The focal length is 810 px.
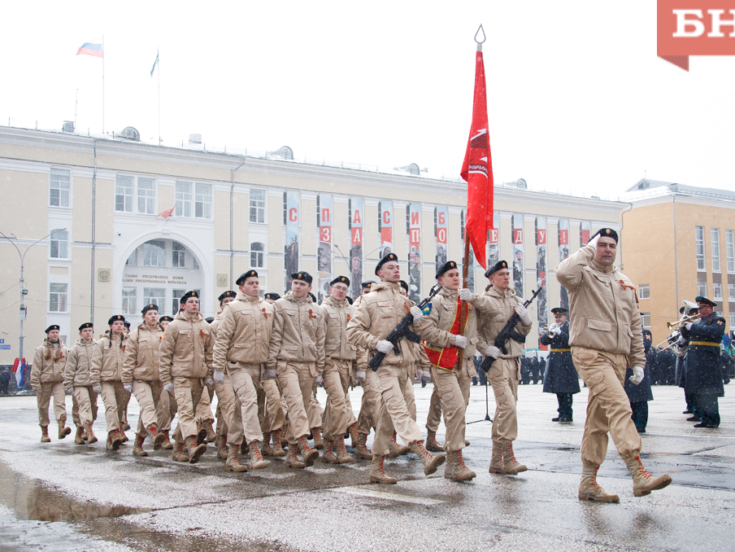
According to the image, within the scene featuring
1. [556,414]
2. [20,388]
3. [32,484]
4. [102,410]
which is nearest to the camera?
[32,484]

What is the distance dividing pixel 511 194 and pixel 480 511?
5423cm

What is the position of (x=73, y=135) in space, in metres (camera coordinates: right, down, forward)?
(-16.11, -7.69, 44.45)

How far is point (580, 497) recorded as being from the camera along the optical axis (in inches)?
243

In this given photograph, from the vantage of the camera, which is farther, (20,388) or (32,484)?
(20,388)

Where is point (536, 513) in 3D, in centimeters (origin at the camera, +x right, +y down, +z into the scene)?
(119, 168, 570)

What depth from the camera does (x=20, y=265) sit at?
43.2 metres

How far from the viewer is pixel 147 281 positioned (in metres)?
47.8

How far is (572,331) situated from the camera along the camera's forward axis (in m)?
6.57

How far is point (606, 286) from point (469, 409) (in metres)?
11.3

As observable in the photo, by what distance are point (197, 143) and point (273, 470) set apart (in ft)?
143

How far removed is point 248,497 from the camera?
6739mm

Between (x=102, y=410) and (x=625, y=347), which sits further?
(x=102, y=410)

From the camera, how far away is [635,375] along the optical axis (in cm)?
653

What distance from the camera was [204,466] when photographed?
898 centimetres

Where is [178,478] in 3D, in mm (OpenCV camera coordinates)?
(-1875, 2005, 8031)

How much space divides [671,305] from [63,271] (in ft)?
146

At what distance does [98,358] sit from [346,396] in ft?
13.6

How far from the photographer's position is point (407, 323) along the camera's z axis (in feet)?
25.0

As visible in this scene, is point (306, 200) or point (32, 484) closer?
point (32, 484)

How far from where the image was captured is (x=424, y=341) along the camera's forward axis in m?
7.59

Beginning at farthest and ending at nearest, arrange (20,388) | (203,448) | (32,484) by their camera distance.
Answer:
(20,388) > (203,448) > (32,484)

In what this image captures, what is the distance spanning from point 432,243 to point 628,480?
48.7 m
